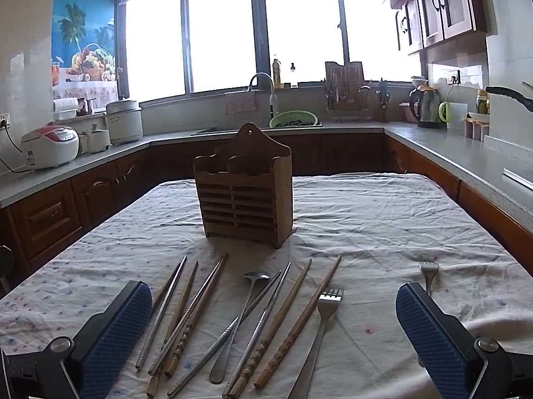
What's the minimum gripper opening that fits around the wooden slatted utensil holder?
15.6 centimeters
I'm trying to tell which is farther from the camera, the wooden slatted utensil holder or the kettle at (423, 100).
the kettle
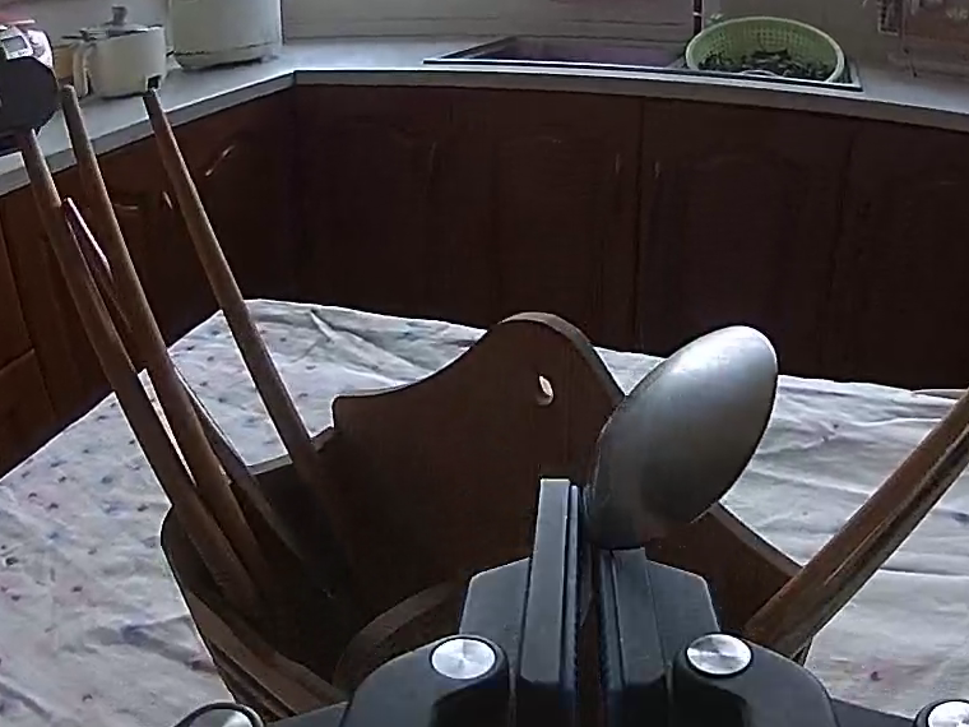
What's the minimum gripper opening that fits around the metal spoon?
1.9 centimeters
